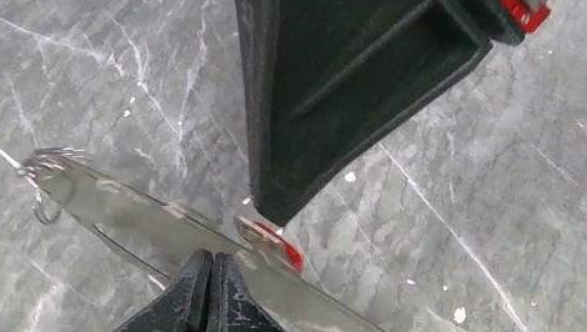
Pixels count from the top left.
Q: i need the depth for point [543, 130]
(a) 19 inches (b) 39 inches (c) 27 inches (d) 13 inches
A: d
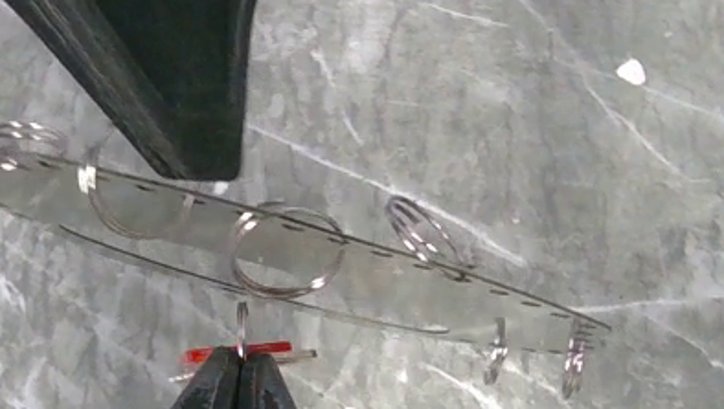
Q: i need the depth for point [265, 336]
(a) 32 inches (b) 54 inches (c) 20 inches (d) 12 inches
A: d
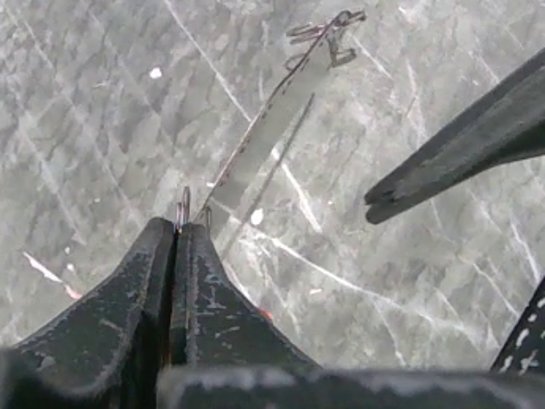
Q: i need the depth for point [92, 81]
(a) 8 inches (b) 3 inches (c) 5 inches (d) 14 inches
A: d
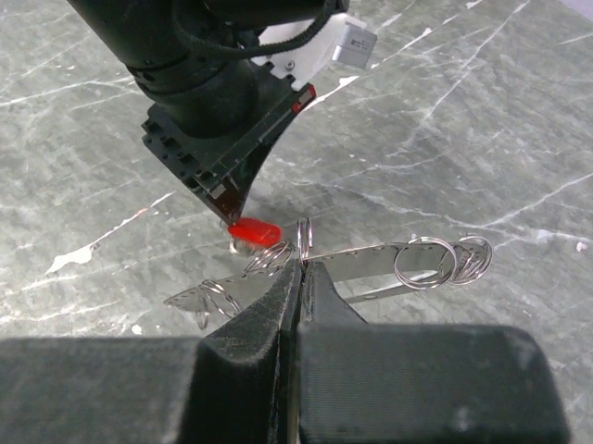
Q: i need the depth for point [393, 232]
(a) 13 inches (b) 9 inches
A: a
